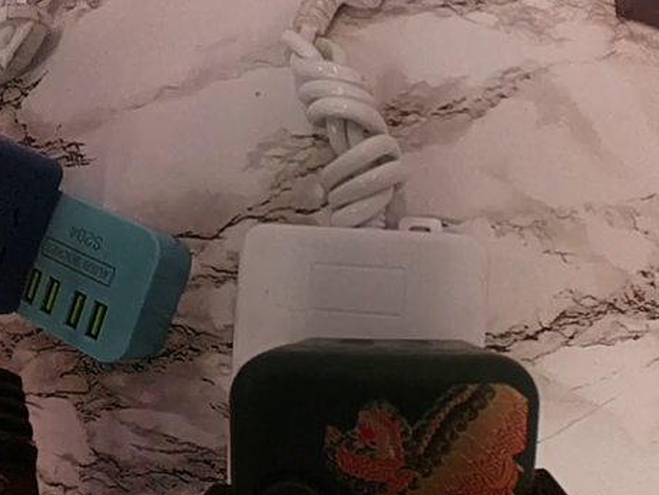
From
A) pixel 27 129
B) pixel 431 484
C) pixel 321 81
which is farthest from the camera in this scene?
pixel 27 129

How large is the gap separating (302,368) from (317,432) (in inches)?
0.45

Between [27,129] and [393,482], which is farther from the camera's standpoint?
[27,129]

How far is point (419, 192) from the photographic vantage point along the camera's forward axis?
0.608ft

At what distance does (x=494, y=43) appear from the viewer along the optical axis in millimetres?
192

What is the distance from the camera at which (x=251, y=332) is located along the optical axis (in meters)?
0.15

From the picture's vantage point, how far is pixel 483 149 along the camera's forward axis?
186mm

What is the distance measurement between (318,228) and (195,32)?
117mm

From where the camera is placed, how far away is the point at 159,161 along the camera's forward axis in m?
0.19

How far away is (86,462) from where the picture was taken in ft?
0.59

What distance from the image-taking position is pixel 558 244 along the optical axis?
180mm

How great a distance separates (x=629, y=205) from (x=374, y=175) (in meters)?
0.11

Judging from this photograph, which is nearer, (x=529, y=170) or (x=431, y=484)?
(x=431, y=484)

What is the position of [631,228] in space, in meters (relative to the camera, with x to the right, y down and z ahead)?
(0.124, -0.008, 0.179)

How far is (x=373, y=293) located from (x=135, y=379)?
0.11 metres

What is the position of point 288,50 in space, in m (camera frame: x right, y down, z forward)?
(-0.018, -0.081, 0.195)

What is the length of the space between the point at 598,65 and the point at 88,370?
0.26 meters

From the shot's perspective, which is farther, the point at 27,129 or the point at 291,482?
the point at 27,129

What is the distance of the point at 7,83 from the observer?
20.5cm

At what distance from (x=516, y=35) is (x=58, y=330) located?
0.22m

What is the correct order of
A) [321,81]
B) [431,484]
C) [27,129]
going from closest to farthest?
[431,484]
[321,81]
[27,129]

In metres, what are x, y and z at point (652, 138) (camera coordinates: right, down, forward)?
(0.142, -0.049, 0.183)

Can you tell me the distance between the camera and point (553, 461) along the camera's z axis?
0.17 m
